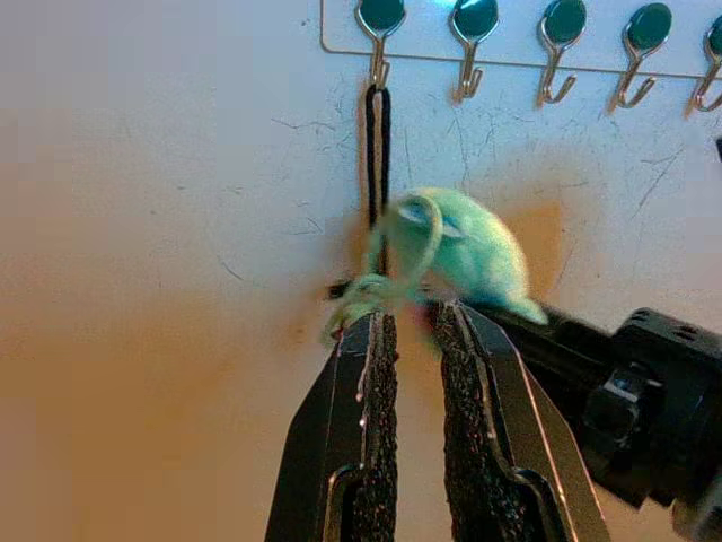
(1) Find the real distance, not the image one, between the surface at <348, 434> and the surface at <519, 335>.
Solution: 9.3cm
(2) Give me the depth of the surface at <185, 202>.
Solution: 20.7cm
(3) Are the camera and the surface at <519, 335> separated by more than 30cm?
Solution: No
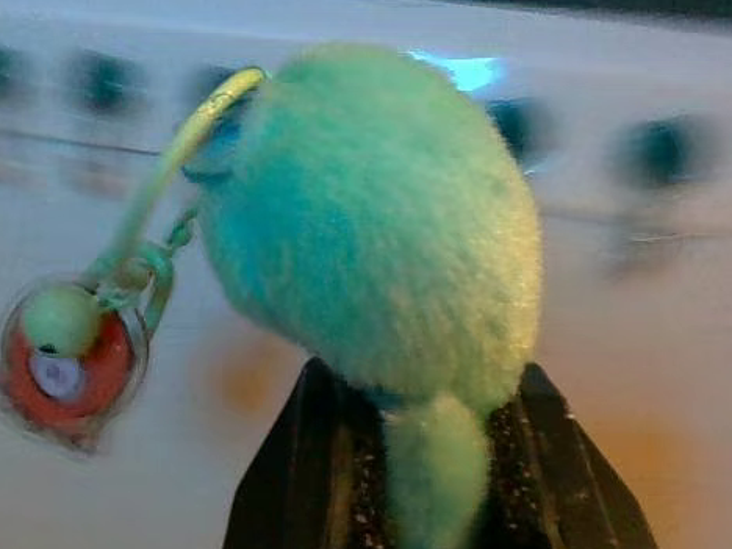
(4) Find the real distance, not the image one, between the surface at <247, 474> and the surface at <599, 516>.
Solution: 3.9cm
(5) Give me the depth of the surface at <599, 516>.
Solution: 6.9cm
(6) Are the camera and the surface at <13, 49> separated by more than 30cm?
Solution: No
